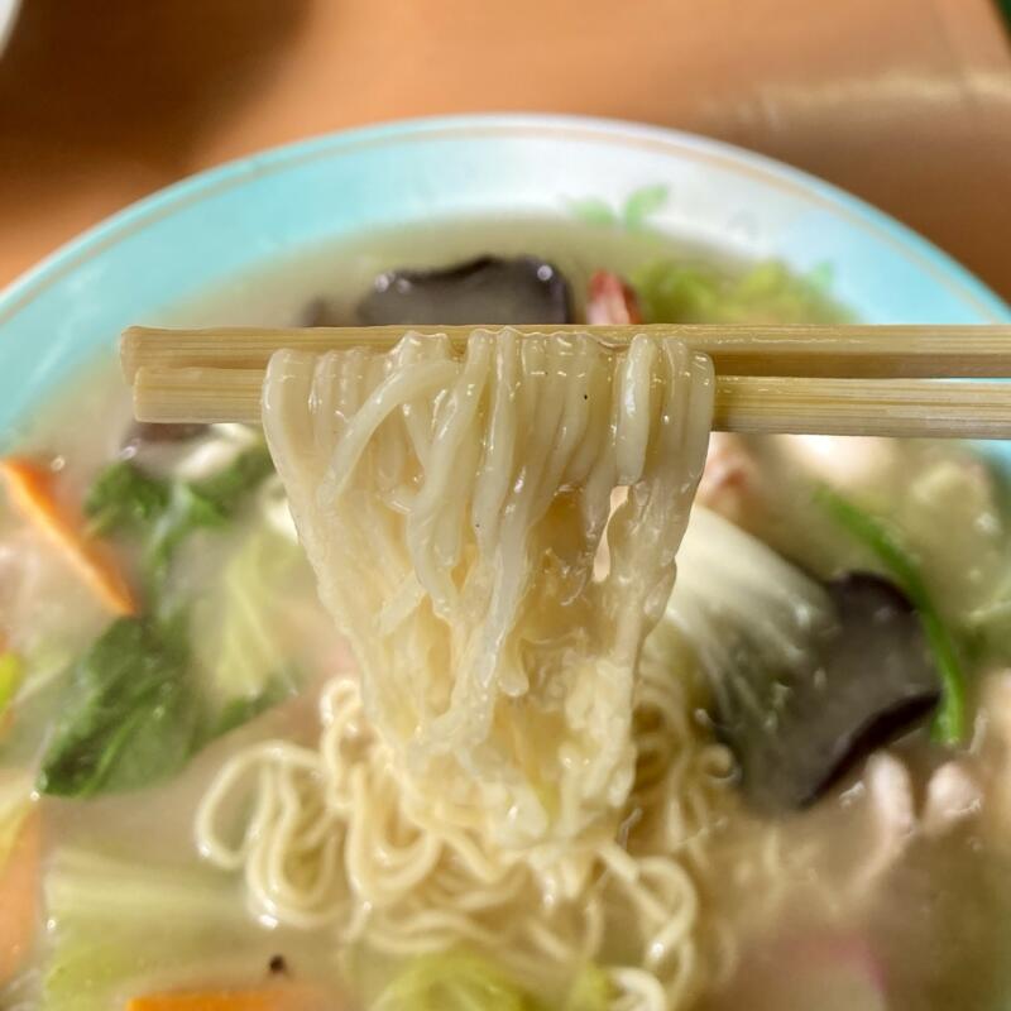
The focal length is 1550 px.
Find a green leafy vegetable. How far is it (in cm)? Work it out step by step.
Position in the image: (918, 598)
Edge pixels: (824, 487), (963, 737)
Size in the image = √((963 − 824)² + (737 − 487)²) = 286 px
True size ≈ 5.3 cm
Depth = focal length × true size ÷ size in the image = 1550 × 5.3 ÷ 286 = 28.7 cm
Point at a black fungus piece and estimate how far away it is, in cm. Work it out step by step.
Position in the image: (830, 699)
Edge pixels: (742, 787), (916, 616)
Size in the image = √((916 − 742)² + (787 − 616)²) = 244 px
True size ≈ 4.4 cm
Depth = focal length × true size ÷ size in the image = 1550 × 4.4 ÷ 244 = 28.0 cm
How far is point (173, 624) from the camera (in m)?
0.293
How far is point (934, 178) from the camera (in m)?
0.334
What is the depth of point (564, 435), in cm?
20.7
